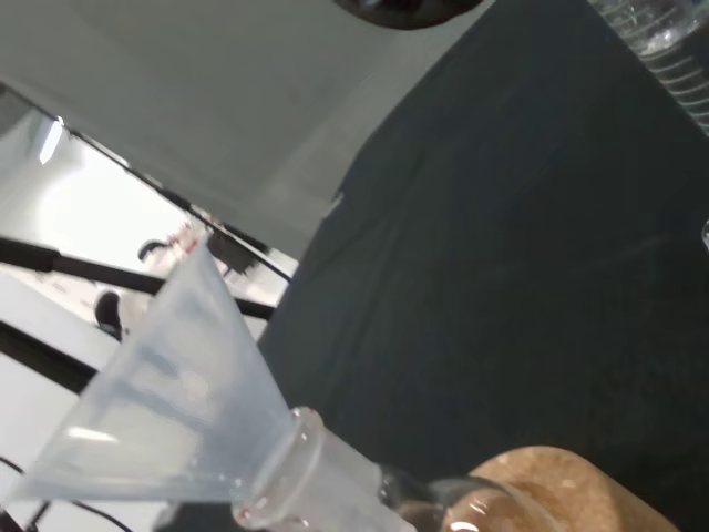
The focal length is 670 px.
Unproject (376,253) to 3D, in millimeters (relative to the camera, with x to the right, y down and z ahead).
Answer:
(15, -11, 530)

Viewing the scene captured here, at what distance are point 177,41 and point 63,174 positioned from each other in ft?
8.873

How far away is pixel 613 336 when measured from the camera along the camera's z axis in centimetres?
22.4

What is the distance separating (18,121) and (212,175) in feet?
9.604

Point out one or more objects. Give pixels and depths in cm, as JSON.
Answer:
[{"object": "cylinder", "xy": [664, 44], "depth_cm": 13.1}, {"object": "funnel", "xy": [189, 388], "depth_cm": 12.0}]

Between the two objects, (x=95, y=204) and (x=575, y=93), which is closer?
(x=575, y=93)

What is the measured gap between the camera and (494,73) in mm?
561

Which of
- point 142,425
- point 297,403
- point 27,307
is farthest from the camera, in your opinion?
point 27,307

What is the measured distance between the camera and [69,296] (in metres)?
2.826

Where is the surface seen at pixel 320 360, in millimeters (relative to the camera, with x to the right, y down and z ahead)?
(-26, 66, 474)

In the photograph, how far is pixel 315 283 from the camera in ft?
2.108

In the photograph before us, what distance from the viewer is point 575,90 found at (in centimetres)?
38.8

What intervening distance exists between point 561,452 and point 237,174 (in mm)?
1808

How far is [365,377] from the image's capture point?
15.15 inches

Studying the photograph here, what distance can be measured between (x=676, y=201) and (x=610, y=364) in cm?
6.8

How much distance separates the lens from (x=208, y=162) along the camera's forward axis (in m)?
1.891

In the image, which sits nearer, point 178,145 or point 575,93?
point 575,93

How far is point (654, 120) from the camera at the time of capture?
291 mm
